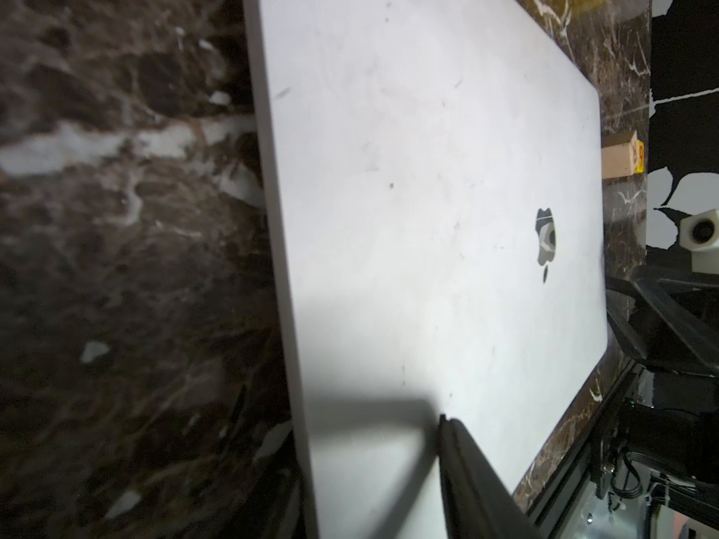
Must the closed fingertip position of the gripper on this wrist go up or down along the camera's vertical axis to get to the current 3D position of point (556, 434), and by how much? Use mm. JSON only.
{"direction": "down", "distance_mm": 79}

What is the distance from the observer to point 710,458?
27.0 cm

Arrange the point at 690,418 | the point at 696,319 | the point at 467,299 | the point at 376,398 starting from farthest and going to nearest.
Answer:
the point at 690,418, the point at 696,319, the point at 467,299, the point at 376,398

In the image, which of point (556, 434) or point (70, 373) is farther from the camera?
point (556, 434)

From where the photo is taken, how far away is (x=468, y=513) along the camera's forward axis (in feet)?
0.22

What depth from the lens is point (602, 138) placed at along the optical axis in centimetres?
29.6

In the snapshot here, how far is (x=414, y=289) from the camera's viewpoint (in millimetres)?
94

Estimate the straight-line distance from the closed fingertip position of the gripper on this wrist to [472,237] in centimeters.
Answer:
7.3

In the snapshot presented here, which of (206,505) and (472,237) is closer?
(206,505)

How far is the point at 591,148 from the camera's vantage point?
24.8 centimetres

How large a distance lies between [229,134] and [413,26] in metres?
0.06

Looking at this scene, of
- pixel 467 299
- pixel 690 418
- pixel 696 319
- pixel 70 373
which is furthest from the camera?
pixel 690 418

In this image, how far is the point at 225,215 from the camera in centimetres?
8.0

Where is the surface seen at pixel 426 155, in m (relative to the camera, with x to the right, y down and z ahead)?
(0.022, -0.035, 0.096)

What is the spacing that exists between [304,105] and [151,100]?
34 mm

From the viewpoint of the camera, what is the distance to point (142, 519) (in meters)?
0.07

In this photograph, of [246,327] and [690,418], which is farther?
[690,418]

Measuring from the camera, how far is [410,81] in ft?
0.30

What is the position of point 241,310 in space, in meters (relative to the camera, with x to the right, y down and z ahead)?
(-0.031, 0.010, 0.084)

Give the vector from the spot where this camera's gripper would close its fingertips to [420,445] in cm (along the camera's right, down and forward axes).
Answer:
(1.4, 0.8, 0.7)

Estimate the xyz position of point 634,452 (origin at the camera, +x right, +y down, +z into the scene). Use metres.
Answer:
(0.311, 0.194, 0.325)

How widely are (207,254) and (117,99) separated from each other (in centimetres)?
3.6

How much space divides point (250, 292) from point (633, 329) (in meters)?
0.32

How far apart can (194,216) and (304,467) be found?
0.214 ft

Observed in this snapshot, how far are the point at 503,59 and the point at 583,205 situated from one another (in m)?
0.16

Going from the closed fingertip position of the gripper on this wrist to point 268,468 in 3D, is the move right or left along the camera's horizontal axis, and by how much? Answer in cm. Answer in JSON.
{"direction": "left", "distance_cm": 3.0}

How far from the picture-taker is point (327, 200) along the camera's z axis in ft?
0.26
